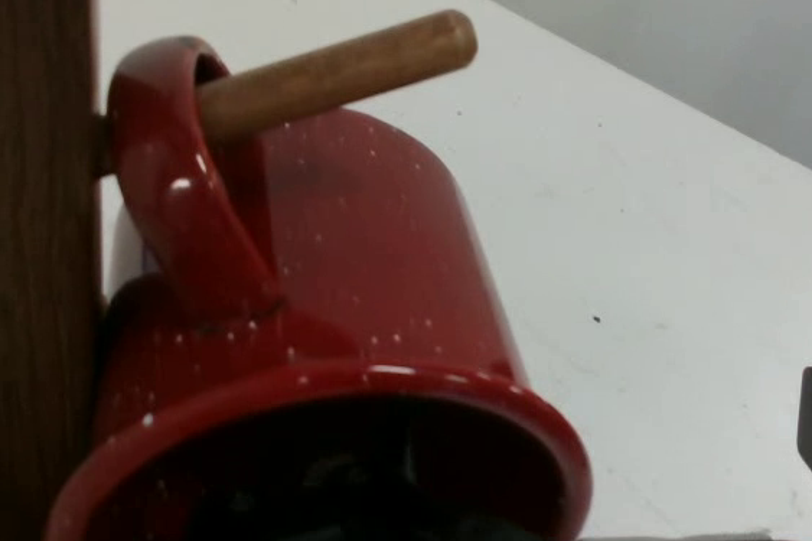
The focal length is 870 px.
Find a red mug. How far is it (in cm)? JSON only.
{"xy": [354, 328], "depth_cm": 14.1}
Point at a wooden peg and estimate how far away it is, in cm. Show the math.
Location: (333, 77)
Edge pixels: (201, 117), (474, 33)
Size in pixels = √((474 − 201)² + (117 − 33)²) = 286 px
True size ≈ 4.5 cm
Depth = focal length × true size ÷ size in pixels = 870 × 4.5 ÷ 286 = 13.7 cm
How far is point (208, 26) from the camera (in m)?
0.42
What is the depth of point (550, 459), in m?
0.16
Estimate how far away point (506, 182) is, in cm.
40.5
